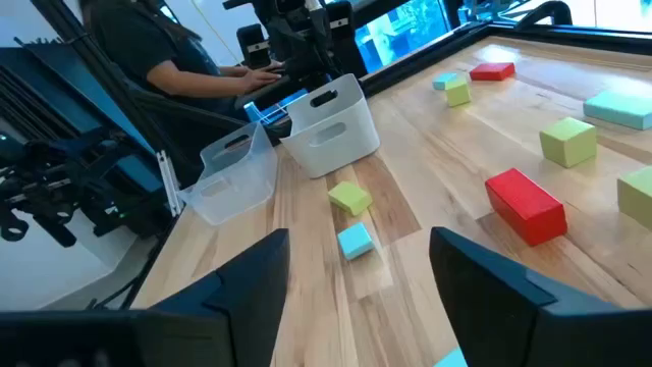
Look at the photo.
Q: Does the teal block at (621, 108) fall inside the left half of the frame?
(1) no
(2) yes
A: 1
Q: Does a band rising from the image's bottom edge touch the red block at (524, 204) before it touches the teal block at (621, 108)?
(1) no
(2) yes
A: 2
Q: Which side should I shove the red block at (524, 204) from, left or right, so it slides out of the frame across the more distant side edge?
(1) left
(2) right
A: 2
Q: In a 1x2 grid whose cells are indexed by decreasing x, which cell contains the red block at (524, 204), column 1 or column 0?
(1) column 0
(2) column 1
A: 1
